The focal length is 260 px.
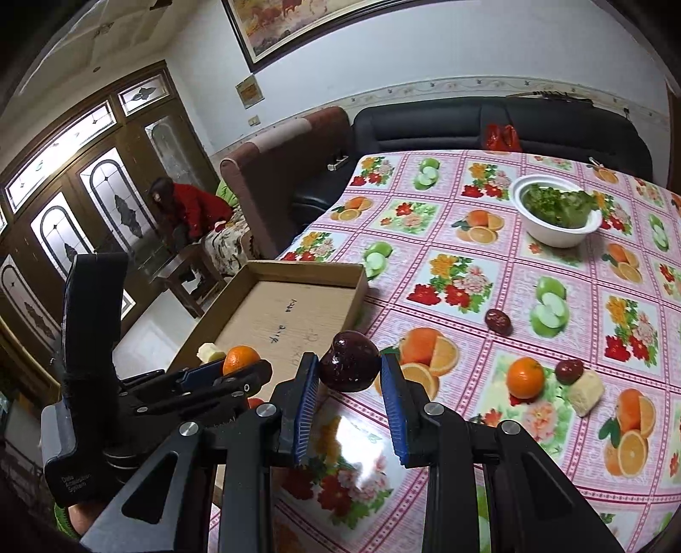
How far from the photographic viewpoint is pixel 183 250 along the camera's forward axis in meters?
1.77

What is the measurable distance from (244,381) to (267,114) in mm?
2586

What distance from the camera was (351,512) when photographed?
0.16m

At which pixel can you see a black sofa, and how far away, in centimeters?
[487,119], 98.5 centimeters

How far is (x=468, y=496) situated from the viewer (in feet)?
0.14

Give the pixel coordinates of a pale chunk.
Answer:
[588,392]

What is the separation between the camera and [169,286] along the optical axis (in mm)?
1595

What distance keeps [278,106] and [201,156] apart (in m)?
1.47

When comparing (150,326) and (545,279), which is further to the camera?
(150,326)

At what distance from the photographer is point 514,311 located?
0.25 meters

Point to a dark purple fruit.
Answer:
(349, 362)

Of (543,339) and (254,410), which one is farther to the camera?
(543,339)

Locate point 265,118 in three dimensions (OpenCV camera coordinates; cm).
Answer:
(-77.4, -165.6, 199.3)

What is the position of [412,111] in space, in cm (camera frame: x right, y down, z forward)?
(38.0, -106.3, 123.3)

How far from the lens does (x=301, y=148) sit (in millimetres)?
1388

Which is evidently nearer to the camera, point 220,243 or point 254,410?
point 254,410

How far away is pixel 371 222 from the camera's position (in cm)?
44.8

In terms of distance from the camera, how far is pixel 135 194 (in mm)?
2040

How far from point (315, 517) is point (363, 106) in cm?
205.7

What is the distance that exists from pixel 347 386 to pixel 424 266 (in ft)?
0.83

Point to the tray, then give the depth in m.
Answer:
[306,269], 0.357 m
